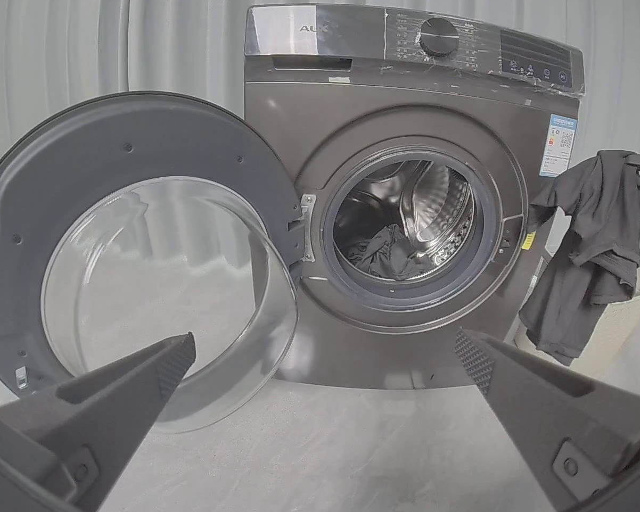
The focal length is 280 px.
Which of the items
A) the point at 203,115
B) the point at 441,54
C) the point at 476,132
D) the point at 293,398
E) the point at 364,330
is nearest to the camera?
the point at 203,115

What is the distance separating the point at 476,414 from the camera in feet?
2.118

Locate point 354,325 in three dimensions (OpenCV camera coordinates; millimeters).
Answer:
(74, 152, 597)

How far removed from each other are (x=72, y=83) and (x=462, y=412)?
5.899 feet

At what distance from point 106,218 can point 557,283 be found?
24.87 inches

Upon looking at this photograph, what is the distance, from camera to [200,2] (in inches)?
25.64

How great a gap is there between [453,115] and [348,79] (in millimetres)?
177

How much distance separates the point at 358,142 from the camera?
412 millimetres

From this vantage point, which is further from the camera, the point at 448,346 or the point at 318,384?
the point at 318,384

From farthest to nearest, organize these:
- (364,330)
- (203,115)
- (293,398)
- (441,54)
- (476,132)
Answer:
(293,398)
(364,330)
(476,132)
(441,54)
(203,115)

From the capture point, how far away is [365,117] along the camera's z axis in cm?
38.9

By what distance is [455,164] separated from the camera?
409 mm

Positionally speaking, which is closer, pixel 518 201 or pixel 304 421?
pixel 518 201

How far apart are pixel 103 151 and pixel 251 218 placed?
0.191 metres

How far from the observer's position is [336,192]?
45.4 centimetres

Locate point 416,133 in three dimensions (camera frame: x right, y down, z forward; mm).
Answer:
(156, -191, 395)

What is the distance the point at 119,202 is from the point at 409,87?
1.324 ft

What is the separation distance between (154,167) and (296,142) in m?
0.239

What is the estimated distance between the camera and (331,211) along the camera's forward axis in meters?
0.472

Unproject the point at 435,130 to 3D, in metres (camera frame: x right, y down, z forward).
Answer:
(0.188, -0.194, 0.389)

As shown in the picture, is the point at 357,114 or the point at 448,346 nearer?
the point at 357,114

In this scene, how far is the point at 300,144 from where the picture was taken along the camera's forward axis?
41.4cm

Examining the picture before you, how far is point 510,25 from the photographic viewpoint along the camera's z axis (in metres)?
0.615
